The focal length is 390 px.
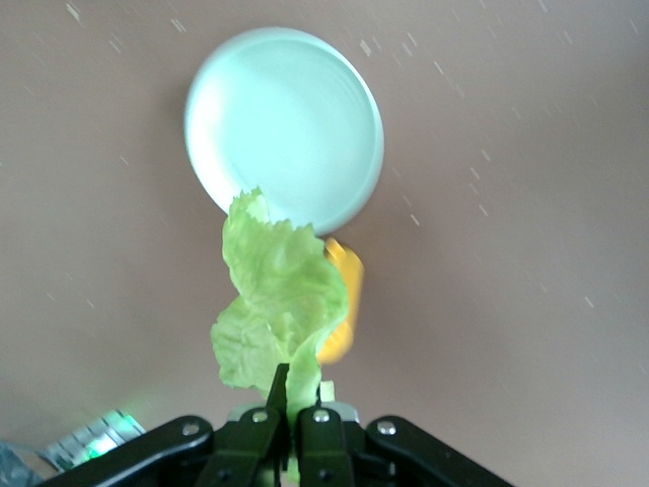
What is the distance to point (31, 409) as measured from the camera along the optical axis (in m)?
0.63

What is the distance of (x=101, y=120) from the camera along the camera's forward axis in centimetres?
43.8

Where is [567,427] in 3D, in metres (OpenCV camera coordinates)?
(0.307, 0.233, 0.497)

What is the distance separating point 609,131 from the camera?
0.37 meters

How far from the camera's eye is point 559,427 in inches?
19.64

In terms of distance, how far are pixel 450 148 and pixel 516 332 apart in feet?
0.76

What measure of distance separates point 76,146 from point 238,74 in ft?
0.73

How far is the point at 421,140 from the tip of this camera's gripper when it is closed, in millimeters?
304

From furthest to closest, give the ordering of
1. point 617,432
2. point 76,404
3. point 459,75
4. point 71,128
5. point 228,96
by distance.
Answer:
point 76,404 > point 617,432 > point 71,128 > point 228,96 > point 459,75

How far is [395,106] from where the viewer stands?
1.272 ft

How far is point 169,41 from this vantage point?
39.6cm

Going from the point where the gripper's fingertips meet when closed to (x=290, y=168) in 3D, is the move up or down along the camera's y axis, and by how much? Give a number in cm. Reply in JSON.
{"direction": "up", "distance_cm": 14.2}

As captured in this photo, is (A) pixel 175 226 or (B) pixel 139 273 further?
(B) pixel 139 273

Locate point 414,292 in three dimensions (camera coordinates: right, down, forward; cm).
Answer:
(10.2, 5.5, 45.9)

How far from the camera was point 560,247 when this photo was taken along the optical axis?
41.5 cm

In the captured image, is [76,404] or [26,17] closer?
[26,17]

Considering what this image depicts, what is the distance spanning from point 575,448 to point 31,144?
0.78m

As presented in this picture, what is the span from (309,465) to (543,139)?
39.2 cm

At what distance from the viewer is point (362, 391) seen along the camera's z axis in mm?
523

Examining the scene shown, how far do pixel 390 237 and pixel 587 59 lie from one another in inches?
9.64

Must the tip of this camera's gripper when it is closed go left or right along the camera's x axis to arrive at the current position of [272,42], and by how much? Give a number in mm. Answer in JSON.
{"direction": "left", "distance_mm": 40}

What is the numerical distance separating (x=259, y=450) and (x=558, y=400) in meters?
0.51

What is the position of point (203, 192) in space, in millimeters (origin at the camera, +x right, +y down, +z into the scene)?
(-143, -61, 452)

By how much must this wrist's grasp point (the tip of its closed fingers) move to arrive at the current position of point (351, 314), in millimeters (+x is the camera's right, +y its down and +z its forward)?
(39, 20, 293)

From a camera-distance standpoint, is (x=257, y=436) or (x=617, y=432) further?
(x=617, y=432)

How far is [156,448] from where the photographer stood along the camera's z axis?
0.329 ft

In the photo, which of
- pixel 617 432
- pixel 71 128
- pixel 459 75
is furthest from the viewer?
pixel 617 432
